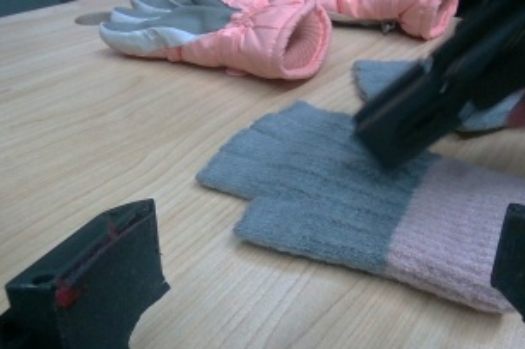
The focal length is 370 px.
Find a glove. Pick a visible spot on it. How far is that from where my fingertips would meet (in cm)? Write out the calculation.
Where the fingertips would meet: pixel (324, 230), depth: about 11.4 cm
Glove: pixel (260, 38), depth: about 25.5 cm
Ahead = object depth - fingertip depth = 25.5 - 11.4 = 14.1 cm
Right of the fingertips: about -3.1 cm
Down from the fingertips: about -12.3 cm
Total distance = sqrt(ahead^2 + right^2 + down^2) = sqrt(14.1^2 + (-3.1)^2 + (-12.3)^2) = 19.0 cm
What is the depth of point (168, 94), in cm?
27.0
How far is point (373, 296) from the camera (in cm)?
14.5
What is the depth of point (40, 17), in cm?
40.3
